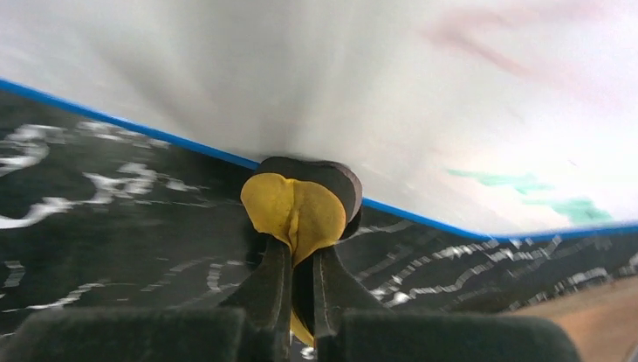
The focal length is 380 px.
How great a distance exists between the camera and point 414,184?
0.538ft

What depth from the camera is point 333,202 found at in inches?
4.39

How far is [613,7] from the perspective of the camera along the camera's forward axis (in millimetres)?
143

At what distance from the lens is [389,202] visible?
0.166m

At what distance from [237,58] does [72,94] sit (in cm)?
5.1

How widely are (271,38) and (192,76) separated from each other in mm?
28

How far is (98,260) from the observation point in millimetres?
145

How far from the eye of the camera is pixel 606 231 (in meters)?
0.216

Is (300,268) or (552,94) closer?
(300,268)

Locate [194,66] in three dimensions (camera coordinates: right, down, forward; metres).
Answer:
(-0.039, -0.035, 0.118)

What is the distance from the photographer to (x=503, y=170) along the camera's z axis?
0.172 m

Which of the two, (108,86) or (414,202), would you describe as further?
(414,202)

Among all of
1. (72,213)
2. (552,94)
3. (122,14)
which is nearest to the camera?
(122,14)

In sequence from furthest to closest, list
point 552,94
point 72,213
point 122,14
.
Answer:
point 552,94, point 72,213, point 122,14

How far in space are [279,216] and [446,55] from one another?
82 mm

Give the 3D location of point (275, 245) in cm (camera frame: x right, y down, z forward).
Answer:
(-1.4, 2.1, 12.3)

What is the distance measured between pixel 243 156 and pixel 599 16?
0.141 m

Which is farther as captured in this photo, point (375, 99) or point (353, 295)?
point (375, 99)

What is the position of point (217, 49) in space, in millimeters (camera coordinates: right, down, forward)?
(-31, -40, 116)

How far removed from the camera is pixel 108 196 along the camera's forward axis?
0.133 metres

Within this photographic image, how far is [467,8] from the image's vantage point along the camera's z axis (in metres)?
0.129

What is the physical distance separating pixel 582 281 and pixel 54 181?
11.22 inches

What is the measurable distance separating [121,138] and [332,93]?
7.3 cm
